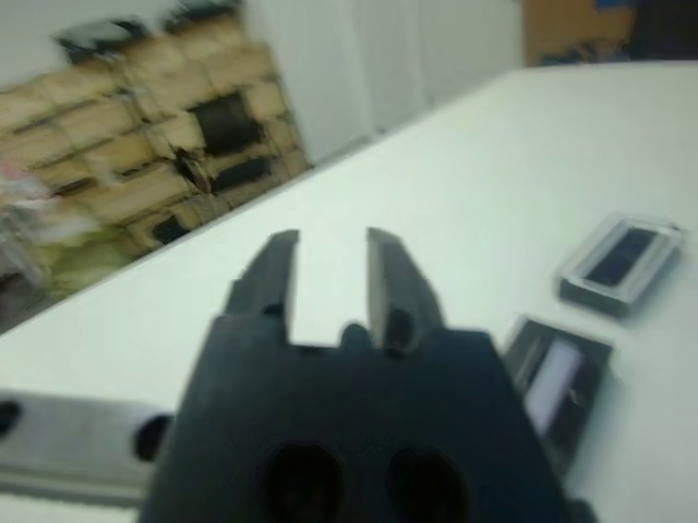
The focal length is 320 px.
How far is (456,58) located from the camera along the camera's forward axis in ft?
7.384

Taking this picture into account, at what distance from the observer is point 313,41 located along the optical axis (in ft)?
7.411

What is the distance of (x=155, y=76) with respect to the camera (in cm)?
206.4

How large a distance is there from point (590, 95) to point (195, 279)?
2.532ft

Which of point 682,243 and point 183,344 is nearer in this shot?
point 682,243

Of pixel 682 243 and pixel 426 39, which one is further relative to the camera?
pixel 426 39

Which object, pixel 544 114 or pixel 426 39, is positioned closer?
pixel 544 114

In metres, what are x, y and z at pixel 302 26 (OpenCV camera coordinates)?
(-0.187, -1.622, 2.198)

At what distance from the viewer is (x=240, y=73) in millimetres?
2246

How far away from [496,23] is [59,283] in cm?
297.8

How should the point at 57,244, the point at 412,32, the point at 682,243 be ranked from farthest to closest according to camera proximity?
the point at 412,32 > the point at 57,244 > the point at 682,243

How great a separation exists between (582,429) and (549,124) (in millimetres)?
553

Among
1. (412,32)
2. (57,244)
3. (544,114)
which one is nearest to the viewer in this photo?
(544,114)

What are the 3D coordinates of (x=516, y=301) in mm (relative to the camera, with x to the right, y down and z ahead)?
(155, 32, 268)

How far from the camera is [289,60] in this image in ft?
7.411

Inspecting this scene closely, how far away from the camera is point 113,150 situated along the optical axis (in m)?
2.126

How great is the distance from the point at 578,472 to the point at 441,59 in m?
2.810

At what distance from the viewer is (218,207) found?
2.357 meters

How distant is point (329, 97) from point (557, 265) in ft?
8.245

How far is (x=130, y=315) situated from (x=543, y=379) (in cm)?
47.6

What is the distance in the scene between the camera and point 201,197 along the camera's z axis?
2352mm

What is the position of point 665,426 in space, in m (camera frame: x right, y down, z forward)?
(0.182, 0.089, 0.167)

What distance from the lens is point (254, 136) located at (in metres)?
2.277
